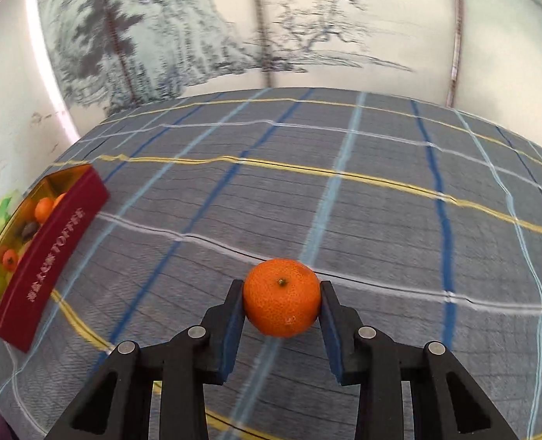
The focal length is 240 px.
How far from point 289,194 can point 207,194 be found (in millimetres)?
80

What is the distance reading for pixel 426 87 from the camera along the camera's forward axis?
0.434 meters

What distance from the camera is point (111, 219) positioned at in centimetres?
22.5

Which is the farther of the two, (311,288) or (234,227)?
(234,227)

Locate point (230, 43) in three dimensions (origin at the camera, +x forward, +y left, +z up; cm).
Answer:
(51.8, 11.5, 48.1)

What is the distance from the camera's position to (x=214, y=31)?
49.3 centimetres

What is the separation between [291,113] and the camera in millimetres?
348

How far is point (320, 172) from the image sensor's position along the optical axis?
22.8 centimetres

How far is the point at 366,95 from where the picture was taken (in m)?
0.395

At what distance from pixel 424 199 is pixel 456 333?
12.4 cm

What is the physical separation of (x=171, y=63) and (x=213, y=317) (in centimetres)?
76.8

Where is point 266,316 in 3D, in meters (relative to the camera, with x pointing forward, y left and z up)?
(0.099, 0.002, -0.043)

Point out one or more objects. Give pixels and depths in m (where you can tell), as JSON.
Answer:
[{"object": "tin", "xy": [52, 256]}, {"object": "orange mandarin", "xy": [281, 297], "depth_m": 0.099}]

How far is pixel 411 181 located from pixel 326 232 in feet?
0.365

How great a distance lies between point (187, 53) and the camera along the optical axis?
1.801ft

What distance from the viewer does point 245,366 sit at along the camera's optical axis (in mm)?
116

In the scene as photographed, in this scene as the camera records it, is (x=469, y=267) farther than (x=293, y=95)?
No

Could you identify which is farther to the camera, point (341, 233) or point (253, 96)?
point (253, 96)
